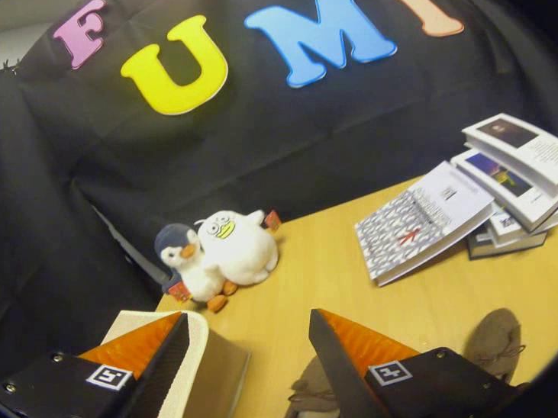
(1) Which sits further from the lens, the white duck at pixel (238,245) or the wooden table at pixel (440,297)?
Solution: The white duck
(2) Which sits further from the lens, the cream storage box at pixel (211,381) or the dark penguin at pixel (182,259)?
Solution: The dark penguin
(3) Which sits further from the lens, the surface at (220,179) or the surface at (325,255)?
Solution: The surface at (220,179)
(4) Which sits further from the lens, the surface at (262,310) or the surface at (177,149)?
Solution: The surface at (177,149)
(5) Which sits further from the lens, the surface at (228,371) or the surface at (72,177)?
Solution: The surface at (72,177)
(6) Tell me the distance between the wooden table at pixel (440,297) and the dark penguin at pixel (182,259). (Unit: m)
Solution: ~0.500 m
(7) For this image, determine the depth of the surface at (374,90). (Unit: m)
Solution: ~0.542 m
